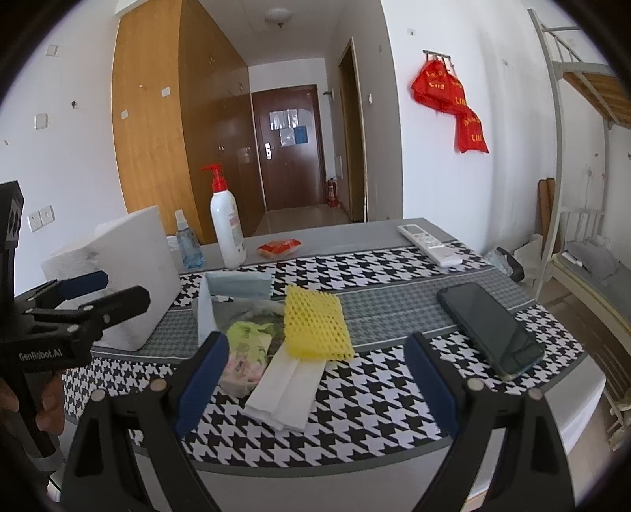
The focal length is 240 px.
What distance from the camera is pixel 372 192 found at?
1931 millimetres

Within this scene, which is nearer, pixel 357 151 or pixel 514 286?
pixel 514 286

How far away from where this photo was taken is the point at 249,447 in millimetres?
153

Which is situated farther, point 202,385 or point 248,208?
point 248,208

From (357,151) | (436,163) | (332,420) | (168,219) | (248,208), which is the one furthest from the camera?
(248,208)

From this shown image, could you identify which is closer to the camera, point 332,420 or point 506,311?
point 332,420

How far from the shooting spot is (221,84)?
5.575ft

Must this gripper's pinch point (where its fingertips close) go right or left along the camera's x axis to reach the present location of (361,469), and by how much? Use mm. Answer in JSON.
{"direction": "right", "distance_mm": 33}

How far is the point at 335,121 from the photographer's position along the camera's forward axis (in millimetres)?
2962

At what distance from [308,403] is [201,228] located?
4.945 feet

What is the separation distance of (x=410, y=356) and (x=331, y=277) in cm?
28.9

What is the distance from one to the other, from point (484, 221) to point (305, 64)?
348.5 centimetres

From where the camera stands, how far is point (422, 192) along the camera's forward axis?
1.302 meters

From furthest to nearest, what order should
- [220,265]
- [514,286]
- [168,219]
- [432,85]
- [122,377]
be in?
[168,219] > [432,85] > [220,265] > [514,286] > [122,377]

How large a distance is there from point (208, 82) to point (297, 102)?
211.0 centimetres

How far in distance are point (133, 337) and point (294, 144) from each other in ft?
12.431

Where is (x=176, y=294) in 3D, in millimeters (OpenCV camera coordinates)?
(-244, 47, 370)

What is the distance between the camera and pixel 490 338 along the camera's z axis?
8.15 inches

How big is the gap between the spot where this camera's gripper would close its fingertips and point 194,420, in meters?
0.080

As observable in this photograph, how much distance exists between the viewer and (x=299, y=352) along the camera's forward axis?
21.8cm

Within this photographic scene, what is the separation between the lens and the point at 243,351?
0.227 meters

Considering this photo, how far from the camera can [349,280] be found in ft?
1.220

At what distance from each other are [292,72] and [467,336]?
4138 millimetres

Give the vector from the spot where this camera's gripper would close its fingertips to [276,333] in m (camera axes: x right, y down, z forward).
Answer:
(-0.048, 0.043, 0.153)

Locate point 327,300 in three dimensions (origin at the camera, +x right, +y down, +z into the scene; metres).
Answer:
(0.014, 0.041, 0.303)

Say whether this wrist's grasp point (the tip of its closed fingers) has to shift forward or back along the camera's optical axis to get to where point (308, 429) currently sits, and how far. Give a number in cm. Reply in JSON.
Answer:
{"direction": "forward", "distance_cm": 3.9}

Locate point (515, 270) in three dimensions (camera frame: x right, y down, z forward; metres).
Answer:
(1.266, 0.017, 1.145)
